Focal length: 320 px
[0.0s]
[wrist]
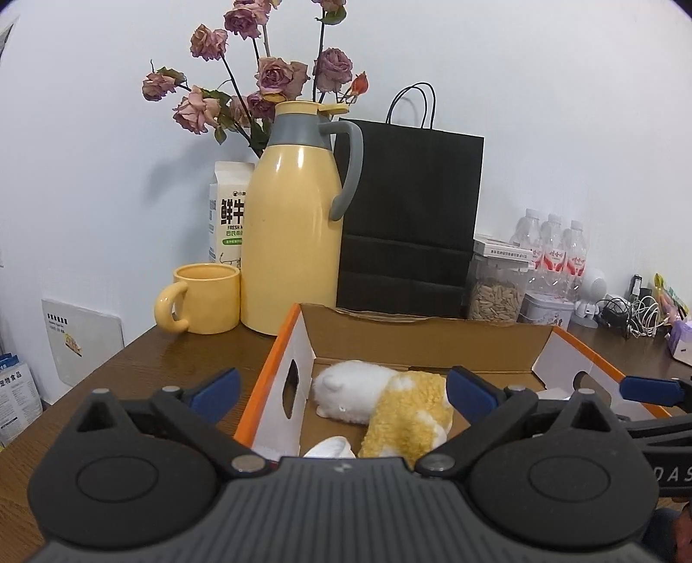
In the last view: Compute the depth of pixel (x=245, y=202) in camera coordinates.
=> 15.7 inches.
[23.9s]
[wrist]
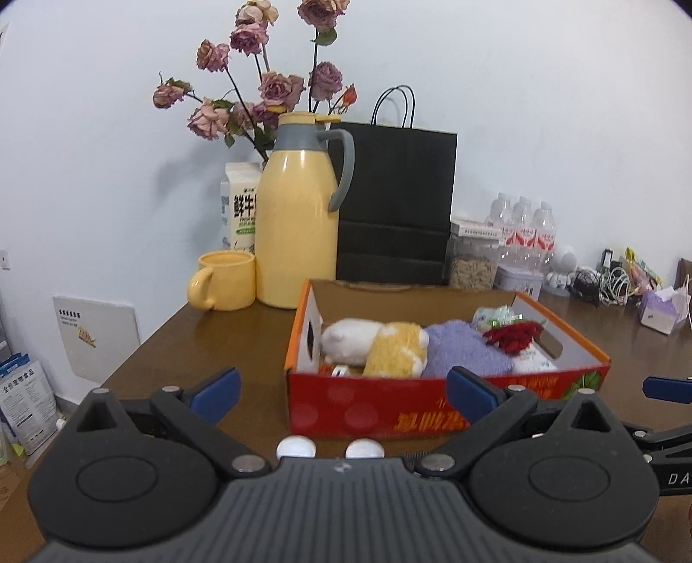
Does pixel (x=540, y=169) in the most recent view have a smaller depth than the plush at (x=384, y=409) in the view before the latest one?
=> No.
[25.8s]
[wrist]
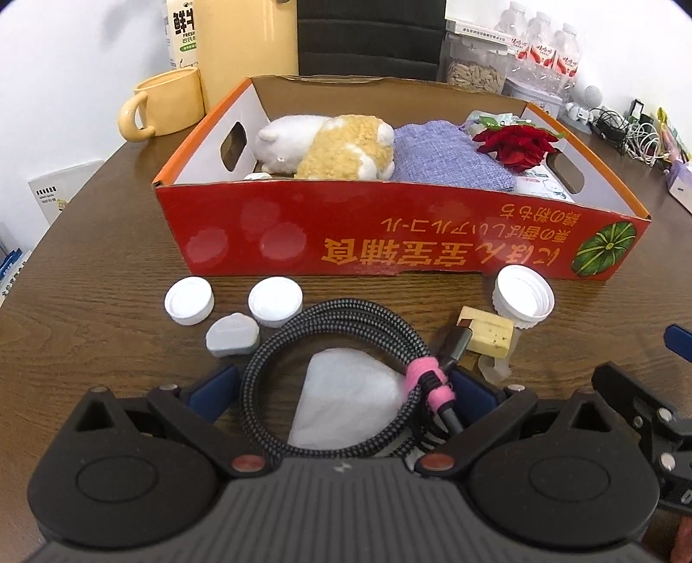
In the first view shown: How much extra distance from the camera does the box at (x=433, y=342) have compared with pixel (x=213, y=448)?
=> 11.4 inches.
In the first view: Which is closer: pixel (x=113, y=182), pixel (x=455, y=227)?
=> Pixel (x=455, y=227).
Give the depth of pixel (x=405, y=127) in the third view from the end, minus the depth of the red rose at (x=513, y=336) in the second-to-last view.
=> 7.5 inches.
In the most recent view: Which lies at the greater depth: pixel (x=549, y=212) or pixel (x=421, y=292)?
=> Pixel (x=421, y=292).
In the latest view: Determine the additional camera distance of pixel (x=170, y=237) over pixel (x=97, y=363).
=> 2.7 inches.
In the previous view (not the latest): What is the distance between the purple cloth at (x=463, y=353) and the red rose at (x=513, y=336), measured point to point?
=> 2.2 inches.
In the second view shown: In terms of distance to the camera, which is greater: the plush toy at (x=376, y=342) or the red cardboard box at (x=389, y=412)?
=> The plush toy.
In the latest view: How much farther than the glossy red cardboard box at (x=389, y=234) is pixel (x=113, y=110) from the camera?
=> 15.0 inches.
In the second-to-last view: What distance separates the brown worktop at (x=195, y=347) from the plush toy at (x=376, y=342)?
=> 9.0 inches.
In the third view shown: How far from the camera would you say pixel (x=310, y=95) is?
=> 11.8 inches.
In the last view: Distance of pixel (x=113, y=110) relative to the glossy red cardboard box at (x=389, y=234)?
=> 31.8 inches.
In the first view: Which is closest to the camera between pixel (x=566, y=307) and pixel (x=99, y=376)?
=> Pixel (x=99, y=376).
